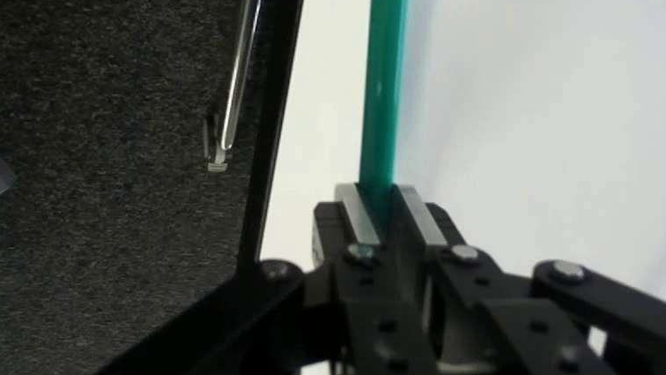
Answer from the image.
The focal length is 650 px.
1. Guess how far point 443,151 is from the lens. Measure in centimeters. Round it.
That's 22 centimeters.
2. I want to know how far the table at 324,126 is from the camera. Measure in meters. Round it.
It's 0.20 meters away.
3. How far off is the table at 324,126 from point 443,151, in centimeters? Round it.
I get 4 centimeters.
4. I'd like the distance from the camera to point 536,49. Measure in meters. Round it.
The camera is 0.21 meters from point 536,49.
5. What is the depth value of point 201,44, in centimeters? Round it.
Close to 90 centimeters.
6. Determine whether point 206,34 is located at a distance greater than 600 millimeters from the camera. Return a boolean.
true
